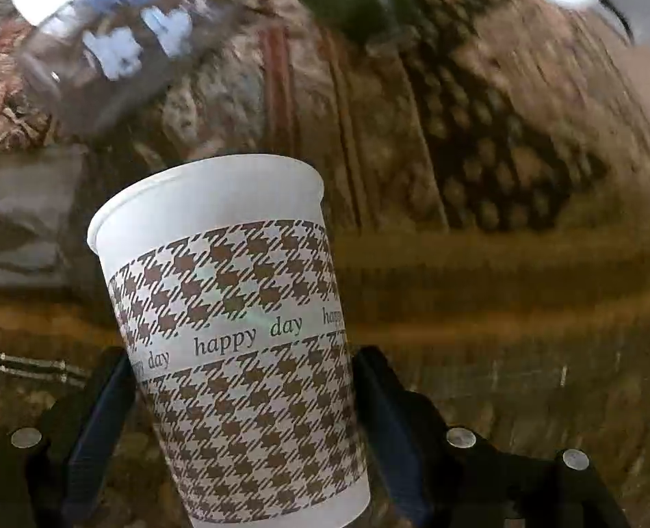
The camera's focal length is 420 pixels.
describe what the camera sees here A paper cup with a brown and white houndstooth pattern sits between two dark gripper fingers, above a brown patterned fabric surface.
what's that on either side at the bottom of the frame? black gripper fingers
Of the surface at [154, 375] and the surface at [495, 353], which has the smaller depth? The surface at [154, 375].
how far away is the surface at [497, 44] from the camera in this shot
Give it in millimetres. 227 millimetres.
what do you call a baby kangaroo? a joey
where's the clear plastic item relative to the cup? It's behind the cup, toward the top left of the picture.
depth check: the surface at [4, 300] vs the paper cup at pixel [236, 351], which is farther The surface at [4, 300].
